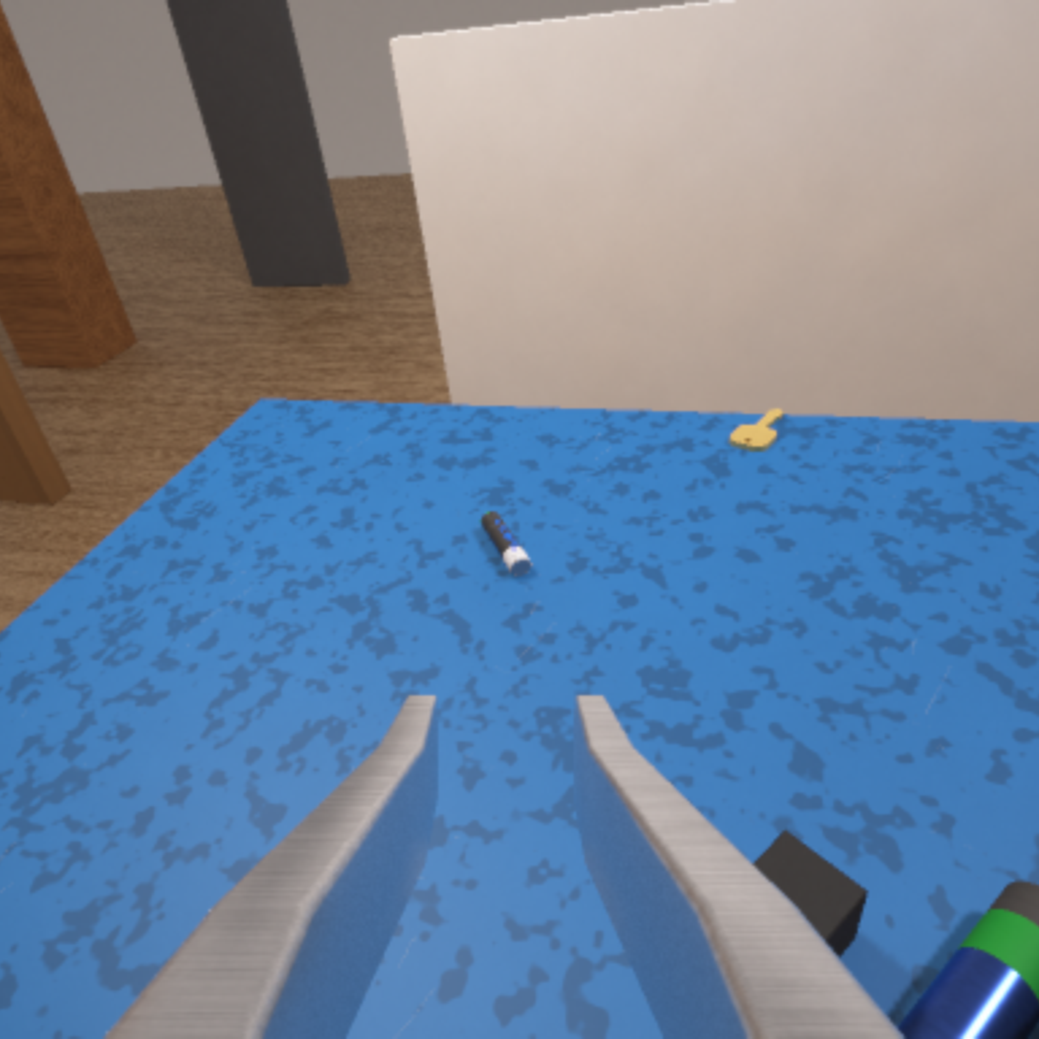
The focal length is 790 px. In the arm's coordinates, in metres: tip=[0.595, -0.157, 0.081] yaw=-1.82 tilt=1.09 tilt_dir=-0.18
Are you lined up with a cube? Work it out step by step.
Cube: pixel (815, 888)
Spot straight below the gripper: (554, 1022)
Error right in the picture ≈ 0.071 m
Error up in the picture ≈ 0.019 m
Picture right, in the arm's axes = (cos(yaw), sin(yaw)) = (cos(-1.82), sin(-1.82)) = (-0.247, -0.969)
Picture up, in the arm's axes = (-sin(yaw), cos(yaw)) = (0.969, -0.247)
Move = error right * picture right + error up * picture up = 0.071 * (-0.247, -0.969) + 0.019 * (0.969, -0.247) = (0.001, -0.073) m
New position = tip + move = (0.595, -0.157) + (0.001, -0.073) = (0.596, -0.230) m
Distance to move = sqrt(0.001^2 + (-0.073)^2) = 0.073 m
Lined up (within 0.02 m)? 0.073 >= 0.02, so no
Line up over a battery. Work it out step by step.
Battery: pixel (1002, 970)
Spot straight below the gripper: (554, 1022)
Error right in the picture ≈ 0.111 m
Error up in the picture ≈ -0.002 m
Picture right, in the arm's axes = (cos(yaw), sin(yaw)) = (cos(-1.82), sin(-1.82)) = (-0.247, -0.969)
Picture up, in the arm's axes = (-sin(yaw), cos(yaw)) = (0.969, -0.247)
Move = error right * picture right + error up * picture up = 0.111 * (-0.247, -0.969) + (-0.002) * (0.969, -0.247) = (-0.029, -0.107) m
New position = tip + move = (0.595, -0.157) + (-0.029, -0.107) = (0.566, -0.264) m
Distance to move = sqrt((-0.029)^2 + (-0.107)^2) = 0.111 m
Lined up already (within 0.02 m)? 0.111 >= 0.02, so no
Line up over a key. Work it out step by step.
Key: pixel (756, 434)
Spot straight below the gripper: (554, 1022)
Error right in the picture ≈ 0.127 m
Error up in the picture ≈ 0.293 m
Picture right, in the arm's axes = (cos(yaw), sin(yaw)) = (cos(-1.82), sin(-1.82)) = (-0.247, -0.969)
Picture up, in the arm's axes = (-sin(yaw), cos(yaw)) = (0.969, -0.247)
Move = error right * picture right + error up * picture up = 0.127 * (-0.247, -0.969) + 0.293 * (0.969, -0.247) = (0.253, -0.195) m
New position = tip + move = (0.595, -0.157) + (0.253, -0.195) = (0.848, -0.352) m
Distance to move = sqrt(0.253^2 + (-0.195)^2) = 0.319 m
Lined up already (within 0.02 m)? 0.319 >= 0.02, so no
